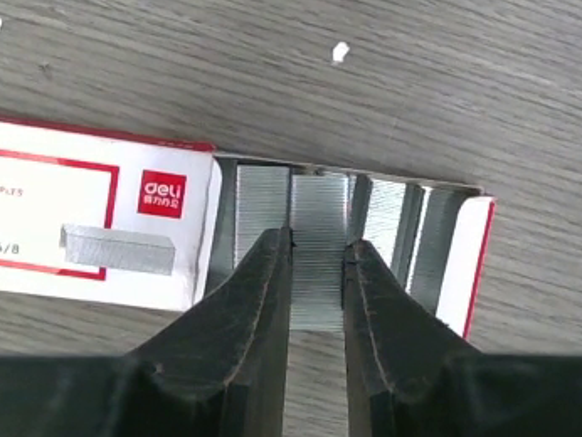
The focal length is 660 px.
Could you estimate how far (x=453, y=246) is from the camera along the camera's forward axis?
15.3 centimetres

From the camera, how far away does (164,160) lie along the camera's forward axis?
150 mm

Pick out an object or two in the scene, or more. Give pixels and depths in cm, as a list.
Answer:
- staple strip [320,212]: 14.6 cm
- open red-and-white staple box [41,212]: 15.1 cm

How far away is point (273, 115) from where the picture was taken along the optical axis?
16.0 cm

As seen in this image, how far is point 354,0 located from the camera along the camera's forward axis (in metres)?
0.155

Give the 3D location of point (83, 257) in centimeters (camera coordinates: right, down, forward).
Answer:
(-4.7, 0.9, 15.2)

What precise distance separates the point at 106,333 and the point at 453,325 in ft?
0.281

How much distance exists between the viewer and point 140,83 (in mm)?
158

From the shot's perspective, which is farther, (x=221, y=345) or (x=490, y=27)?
(x=490, y=27)

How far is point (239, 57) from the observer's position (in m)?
0.157

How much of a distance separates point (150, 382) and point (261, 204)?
0.361 ft

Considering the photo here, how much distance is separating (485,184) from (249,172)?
6.0 centimetres

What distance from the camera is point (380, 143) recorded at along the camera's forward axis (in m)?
0.162

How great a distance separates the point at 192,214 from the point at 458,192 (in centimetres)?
6.3

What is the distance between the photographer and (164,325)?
6.68 inches

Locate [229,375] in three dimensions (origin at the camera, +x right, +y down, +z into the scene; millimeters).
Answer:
(-7, 17, 75)

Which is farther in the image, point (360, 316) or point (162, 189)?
point (162, 189)

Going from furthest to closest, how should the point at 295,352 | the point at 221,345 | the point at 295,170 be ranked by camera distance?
the point at 295,352, the point at 295,170, the point at 221,345
